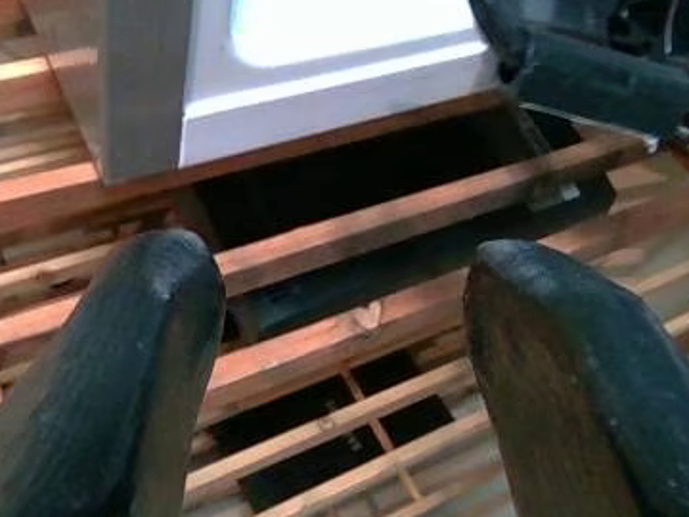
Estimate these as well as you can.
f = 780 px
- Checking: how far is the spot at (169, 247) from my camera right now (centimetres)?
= 8.9
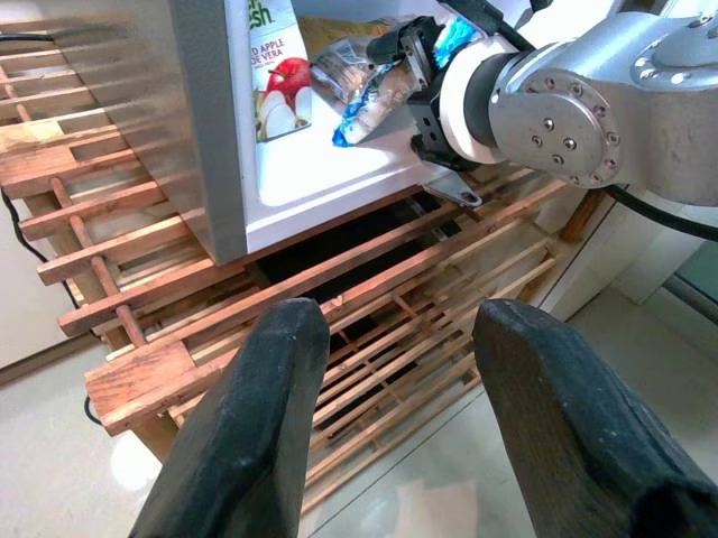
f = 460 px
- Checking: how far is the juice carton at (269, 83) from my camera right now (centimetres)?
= 31.1
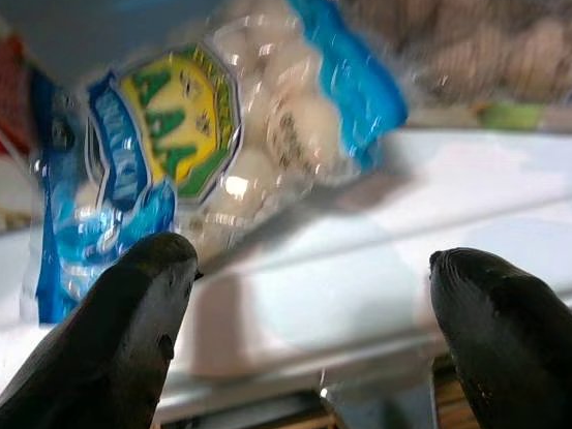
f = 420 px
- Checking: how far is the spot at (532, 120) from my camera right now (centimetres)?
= 15.3
